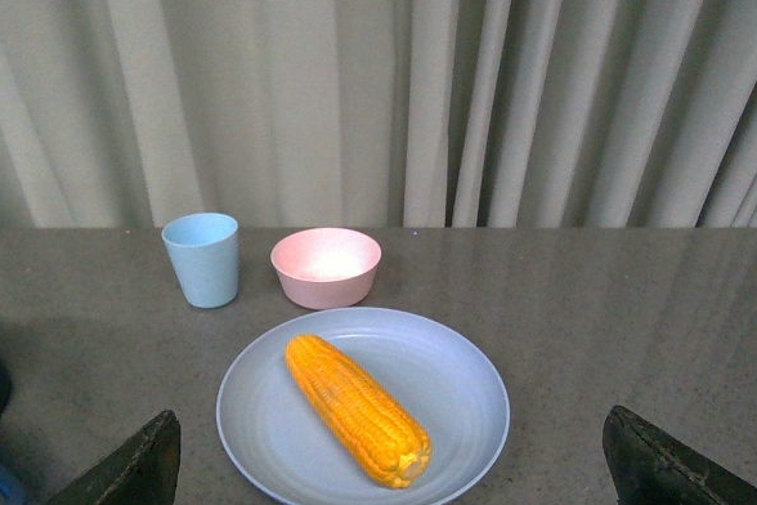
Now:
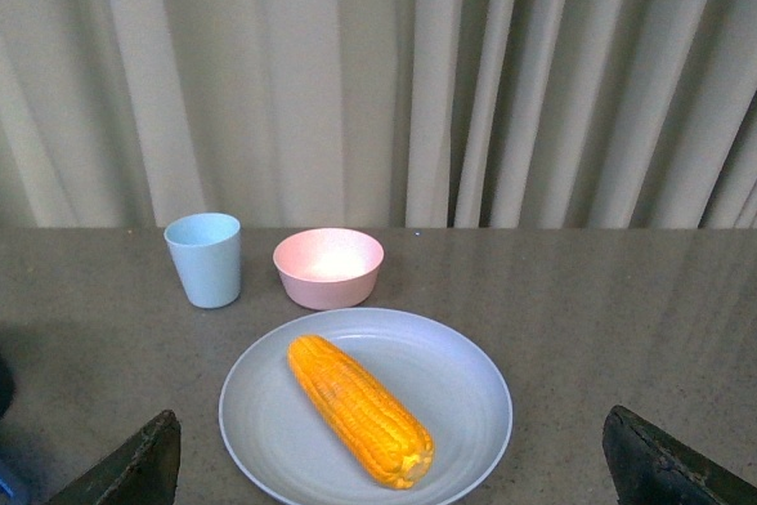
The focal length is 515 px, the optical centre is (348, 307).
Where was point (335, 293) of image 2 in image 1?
[333, 292]
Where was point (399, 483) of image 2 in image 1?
[397, 482]
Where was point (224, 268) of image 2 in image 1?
[222, 268]
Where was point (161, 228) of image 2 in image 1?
[159, 228]
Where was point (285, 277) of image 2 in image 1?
[283, 277]
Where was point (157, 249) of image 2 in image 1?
[155, 249]
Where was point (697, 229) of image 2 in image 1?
[694, 228]
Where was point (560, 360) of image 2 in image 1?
[558, 358]
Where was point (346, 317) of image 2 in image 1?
[344, 317]
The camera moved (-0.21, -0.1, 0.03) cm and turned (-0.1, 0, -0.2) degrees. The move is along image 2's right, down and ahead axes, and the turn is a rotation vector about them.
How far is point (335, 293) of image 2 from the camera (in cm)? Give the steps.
In image 1: (333, 292)
Lens distortion: small
Without the rotation = (333, 292) rotated by (0.1, 0, 0.2) degrees = (333, 291)
Parallax in x = 333 - 335 = -2 px, too small to triangulate
Depth by eye: about 53.7 cm
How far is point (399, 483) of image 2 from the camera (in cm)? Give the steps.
In image 1: (397, 482)
Lens distortion: small
Without the rotation = (397, 482) rotated by (0.1, 0, 0.2) degrees = (396, 481)
Parallax in x = 396 - 399 = -3 px, too small to triangulate
Depth by eye: about 34.7 cm
